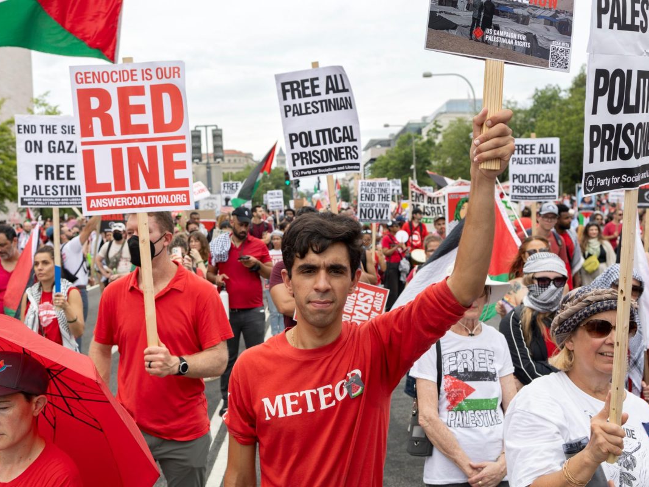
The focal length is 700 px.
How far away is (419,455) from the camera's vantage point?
368cm

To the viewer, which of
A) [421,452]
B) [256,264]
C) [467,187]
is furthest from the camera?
[467,187]

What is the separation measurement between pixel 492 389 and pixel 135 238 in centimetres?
228

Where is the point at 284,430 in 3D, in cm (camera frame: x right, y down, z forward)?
(-14, 63, 236)

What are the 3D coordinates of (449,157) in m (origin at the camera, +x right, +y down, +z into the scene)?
(13.13, -9.06, 73.64)

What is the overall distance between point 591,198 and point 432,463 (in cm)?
2614

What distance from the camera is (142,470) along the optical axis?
2.62 m

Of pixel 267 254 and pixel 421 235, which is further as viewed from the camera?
pixel 421 235

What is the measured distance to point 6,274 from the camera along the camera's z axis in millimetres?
7439

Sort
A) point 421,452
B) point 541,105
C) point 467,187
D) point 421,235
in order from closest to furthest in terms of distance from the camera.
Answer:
point 421,452, point 467,187, point 421,235, point 541,105

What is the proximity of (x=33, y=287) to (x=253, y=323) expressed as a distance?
247 cm

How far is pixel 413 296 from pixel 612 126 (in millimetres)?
1710

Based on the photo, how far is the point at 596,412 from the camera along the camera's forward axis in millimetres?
2606

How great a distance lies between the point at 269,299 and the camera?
1071 cm

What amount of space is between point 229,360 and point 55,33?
417cm

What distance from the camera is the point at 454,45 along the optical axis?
7.15 ft

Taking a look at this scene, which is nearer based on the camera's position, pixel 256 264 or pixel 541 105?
pixel 256 264

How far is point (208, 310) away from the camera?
4.07 m

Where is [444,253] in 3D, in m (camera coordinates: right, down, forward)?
(0.67, 0.06, 3.88)

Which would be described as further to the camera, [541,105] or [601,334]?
[541,105]

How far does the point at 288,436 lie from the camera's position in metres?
2.36

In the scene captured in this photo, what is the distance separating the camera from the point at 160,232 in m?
4.24

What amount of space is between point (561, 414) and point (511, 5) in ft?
4.69
